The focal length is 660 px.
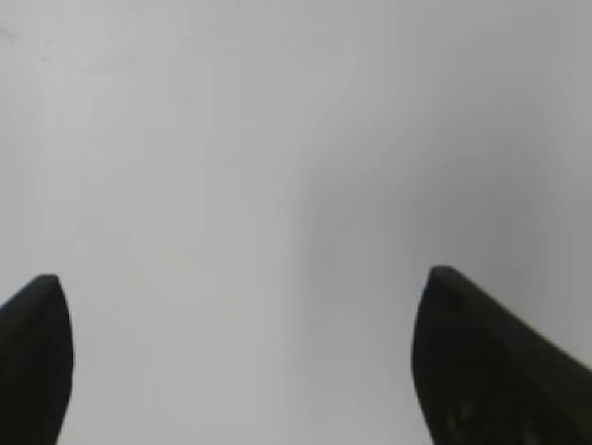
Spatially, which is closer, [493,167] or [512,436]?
[512,436]

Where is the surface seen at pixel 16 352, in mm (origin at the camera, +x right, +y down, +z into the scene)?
(-39, 18, 92)

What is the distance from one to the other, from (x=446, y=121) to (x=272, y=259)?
110mm

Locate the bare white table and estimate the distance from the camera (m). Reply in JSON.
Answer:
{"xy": [251, 91], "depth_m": 0.319}

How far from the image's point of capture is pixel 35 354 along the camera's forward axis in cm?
9.9

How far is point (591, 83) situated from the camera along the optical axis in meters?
0.33

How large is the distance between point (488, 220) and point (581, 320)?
0.08 metres

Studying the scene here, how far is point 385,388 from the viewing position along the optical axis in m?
0.37

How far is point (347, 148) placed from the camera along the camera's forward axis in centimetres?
33.0

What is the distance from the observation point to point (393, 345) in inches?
14.22

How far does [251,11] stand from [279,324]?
160 millimetres

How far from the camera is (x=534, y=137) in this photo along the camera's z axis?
0.33 metres

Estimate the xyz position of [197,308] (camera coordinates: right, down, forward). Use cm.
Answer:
(-5.2, 4.5, 34.9)

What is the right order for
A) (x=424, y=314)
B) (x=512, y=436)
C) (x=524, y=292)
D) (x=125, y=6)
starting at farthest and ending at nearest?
(x=524, y=292)
(x=125, y=6)
(x=424, y=314)
(x=512, y=436)

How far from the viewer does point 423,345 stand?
0.12 metres

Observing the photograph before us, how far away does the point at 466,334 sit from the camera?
0.10m

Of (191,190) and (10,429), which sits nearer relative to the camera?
(10,429)

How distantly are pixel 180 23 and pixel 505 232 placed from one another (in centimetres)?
19.3
